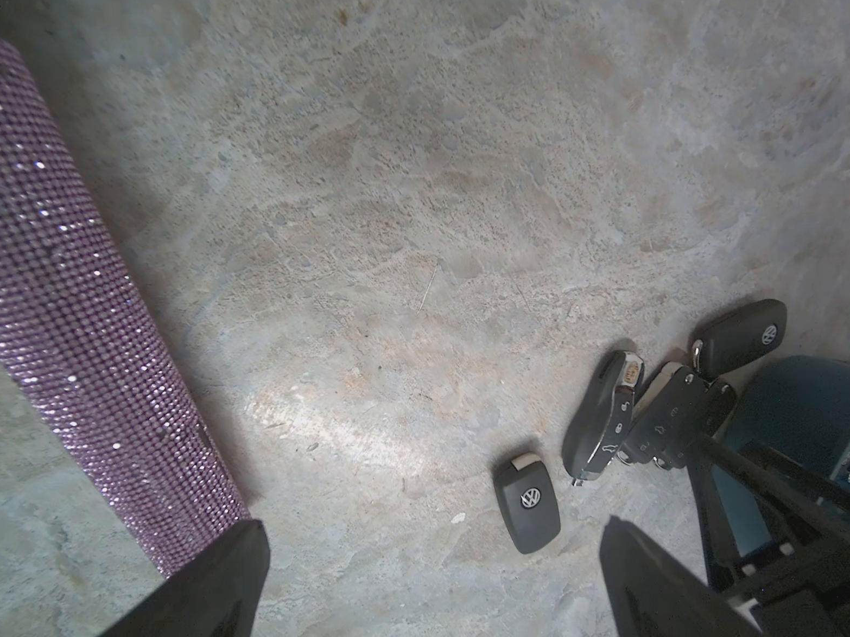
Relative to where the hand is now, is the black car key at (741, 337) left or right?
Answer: right
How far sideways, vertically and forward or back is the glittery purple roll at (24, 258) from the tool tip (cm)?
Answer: left: 11.3 / up: 5.9 / forward: 3.5
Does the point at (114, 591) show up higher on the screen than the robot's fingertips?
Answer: no
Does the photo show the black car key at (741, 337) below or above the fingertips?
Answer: above
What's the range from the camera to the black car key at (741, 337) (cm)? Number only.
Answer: 22.4
